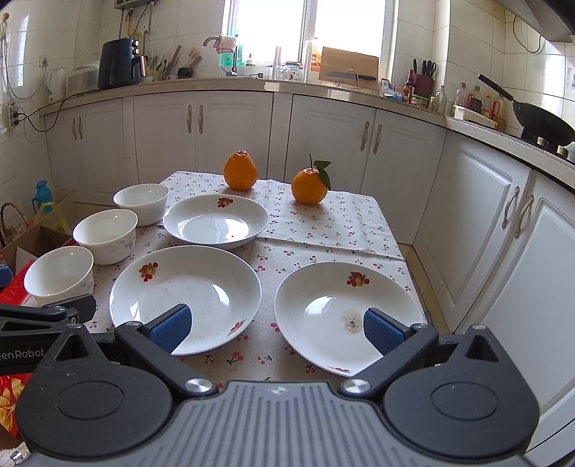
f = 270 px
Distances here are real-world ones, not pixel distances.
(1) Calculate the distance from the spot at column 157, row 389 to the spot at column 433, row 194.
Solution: approximately 141.7 cm
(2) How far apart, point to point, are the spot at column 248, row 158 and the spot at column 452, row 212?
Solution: approximately 91.1 cm
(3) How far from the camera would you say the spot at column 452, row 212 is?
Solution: approximately 98.0 cm
